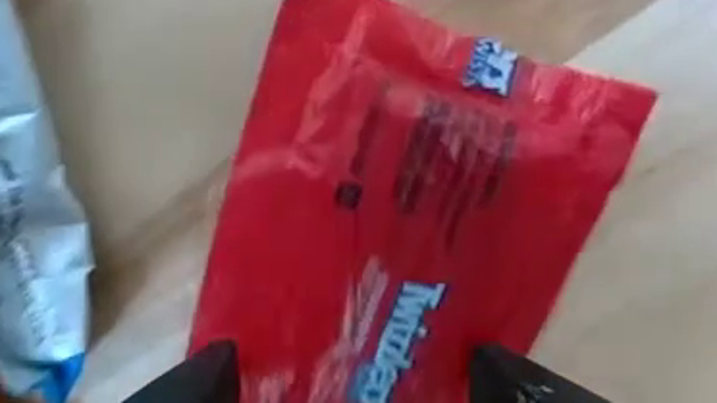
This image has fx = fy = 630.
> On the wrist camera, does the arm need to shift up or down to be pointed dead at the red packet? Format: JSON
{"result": "up"}
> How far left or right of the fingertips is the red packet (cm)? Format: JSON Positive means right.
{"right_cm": 1.0}
